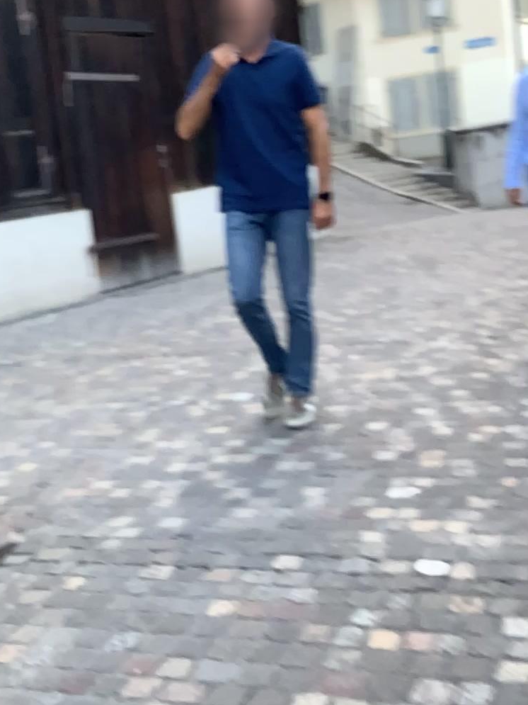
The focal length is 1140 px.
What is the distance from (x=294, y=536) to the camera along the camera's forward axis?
357 cm

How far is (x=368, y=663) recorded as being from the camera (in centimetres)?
273

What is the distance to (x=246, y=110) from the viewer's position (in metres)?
4.63

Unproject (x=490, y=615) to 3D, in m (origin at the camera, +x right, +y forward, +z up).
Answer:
(0.56, 2.88, -0.66)

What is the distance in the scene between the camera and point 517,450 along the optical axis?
4.17m

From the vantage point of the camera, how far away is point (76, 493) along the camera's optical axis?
13.6ft

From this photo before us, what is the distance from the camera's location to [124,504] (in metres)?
3.99

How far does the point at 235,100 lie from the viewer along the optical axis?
4635 mm

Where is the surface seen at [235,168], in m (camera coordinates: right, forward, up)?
(-0.12, 4.70, 0.76)

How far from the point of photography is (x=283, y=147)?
461cm

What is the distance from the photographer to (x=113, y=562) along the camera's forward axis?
349 cm
